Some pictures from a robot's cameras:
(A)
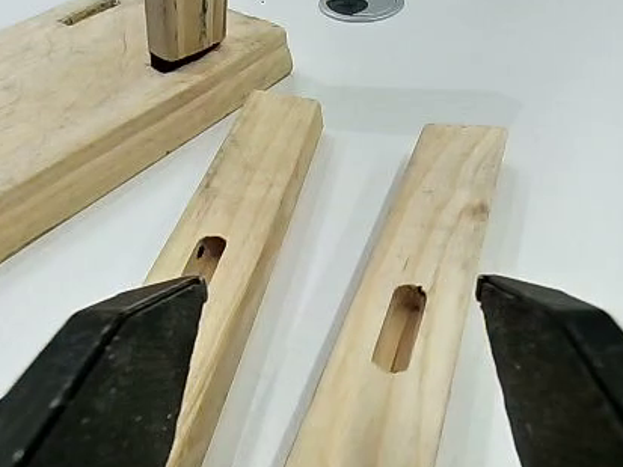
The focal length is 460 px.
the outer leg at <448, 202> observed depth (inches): 7
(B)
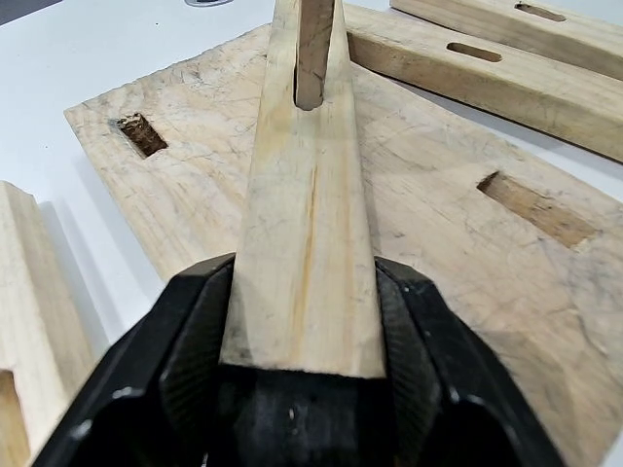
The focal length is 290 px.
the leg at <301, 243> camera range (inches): 3
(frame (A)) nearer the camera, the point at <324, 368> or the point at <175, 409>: point at <175, 409>
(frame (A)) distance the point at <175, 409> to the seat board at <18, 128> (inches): 8
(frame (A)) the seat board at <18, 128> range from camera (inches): 9
